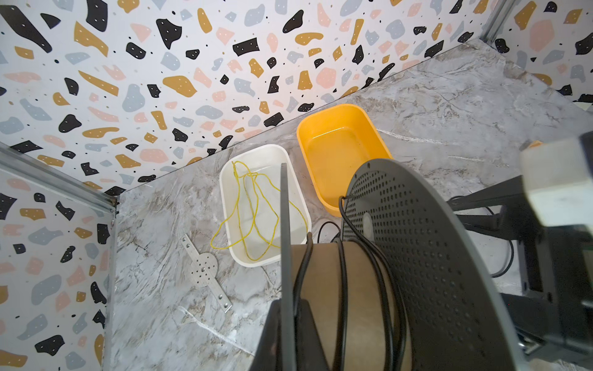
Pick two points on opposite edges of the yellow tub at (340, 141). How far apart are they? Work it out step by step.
Physical span ~ 17.0 cm
Edge pixels: (310, 174), (378, 133)
Span in the image = sqrt((378 - 310)**2 + (174 - 133)**2) = 79 px
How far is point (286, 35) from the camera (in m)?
0.442
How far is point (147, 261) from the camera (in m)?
0.488
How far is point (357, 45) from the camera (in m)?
0.513
